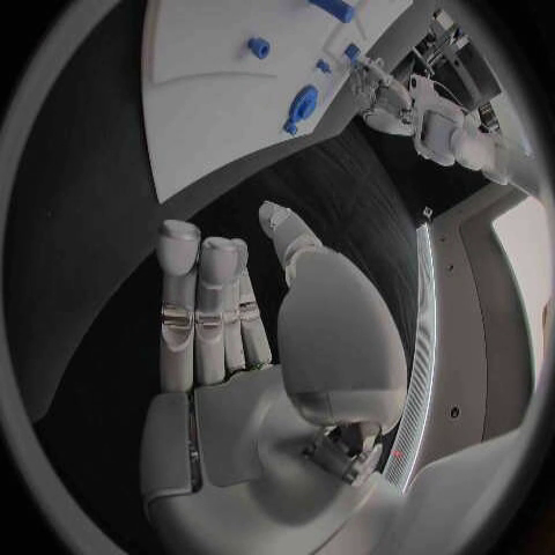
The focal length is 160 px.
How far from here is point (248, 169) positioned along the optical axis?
27.3 cm

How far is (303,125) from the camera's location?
276mm

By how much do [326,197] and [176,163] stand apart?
1.086 m

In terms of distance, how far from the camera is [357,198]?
125.1 cm

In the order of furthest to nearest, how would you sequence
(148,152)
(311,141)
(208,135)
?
1. (311,141)
2. (208,135)
3. (148,152)

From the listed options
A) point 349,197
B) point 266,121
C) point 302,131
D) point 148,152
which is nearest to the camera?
point 148,152

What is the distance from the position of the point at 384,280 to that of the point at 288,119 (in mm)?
1416

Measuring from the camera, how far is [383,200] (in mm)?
1586

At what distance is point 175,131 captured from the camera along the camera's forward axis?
97 millimetres

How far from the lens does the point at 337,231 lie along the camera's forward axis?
3.262ft

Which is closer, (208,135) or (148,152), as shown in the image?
(148,152)

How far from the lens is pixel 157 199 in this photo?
145 millimetres

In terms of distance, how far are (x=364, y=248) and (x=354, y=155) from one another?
1.040 metres

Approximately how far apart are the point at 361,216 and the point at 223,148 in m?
1.371

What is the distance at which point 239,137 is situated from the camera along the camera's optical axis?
172 millimetres

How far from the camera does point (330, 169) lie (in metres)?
1.135

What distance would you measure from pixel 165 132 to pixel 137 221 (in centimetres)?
9.2

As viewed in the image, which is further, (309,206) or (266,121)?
(309,206)

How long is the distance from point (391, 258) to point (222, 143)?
1788 millimetres

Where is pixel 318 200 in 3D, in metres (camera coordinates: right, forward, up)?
(0.305, 0.975, 0.417)

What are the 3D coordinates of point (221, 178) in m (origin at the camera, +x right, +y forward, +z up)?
(-0.086, 0.229, 0.131)

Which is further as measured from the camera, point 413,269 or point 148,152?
point 413,269

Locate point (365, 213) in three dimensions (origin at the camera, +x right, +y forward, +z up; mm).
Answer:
(871, 1265, 486)
